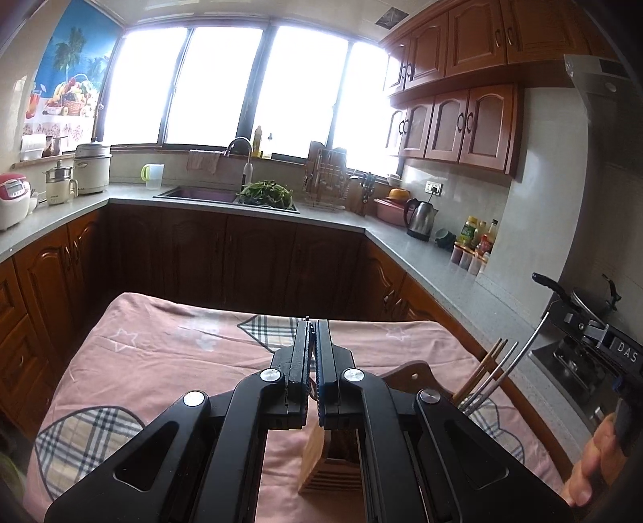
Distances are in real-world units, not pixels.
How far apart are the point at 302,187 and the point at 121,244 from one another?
1224 millimetres

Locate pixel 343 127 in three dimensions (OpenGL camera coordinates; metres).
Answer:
(0.275, 1.088, -1.761)

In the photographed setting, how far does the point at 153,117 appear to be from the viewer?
56.39 inches

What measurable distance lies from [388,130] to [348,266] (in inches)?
43.25

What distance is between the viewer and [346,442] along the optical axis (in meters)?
0.17

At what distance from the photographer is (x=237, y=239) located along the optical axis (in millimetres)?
1210

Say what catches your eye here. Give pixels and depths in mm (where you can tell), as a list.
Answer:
- thin metal utensil [513, 362]
- wooden utensil holder [328, 463]: 151 mm
- pink tablecloth [161, 362]: 322 mm

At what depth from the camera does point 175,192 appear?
1308mm

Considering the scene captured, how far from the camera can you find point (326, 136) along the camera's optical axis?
1764 mm

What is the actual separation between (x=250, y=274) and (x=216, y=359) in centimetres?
95.2

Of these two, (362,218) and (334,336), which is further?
(362,218)

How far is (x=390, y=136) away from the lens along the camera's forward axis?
1.58m

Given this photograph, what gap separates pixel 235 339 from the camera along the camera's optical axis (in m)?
0.42

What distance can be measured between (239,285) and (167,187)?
0.82m

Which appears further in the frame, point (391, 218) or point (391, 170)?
point (391, 170)

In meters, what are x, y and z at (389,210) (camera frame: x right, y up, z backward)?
(0.534, 0.359, -1.570)

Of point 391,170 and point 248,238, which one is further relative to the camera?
point 391,170

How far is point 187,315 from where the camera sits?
0.45 m
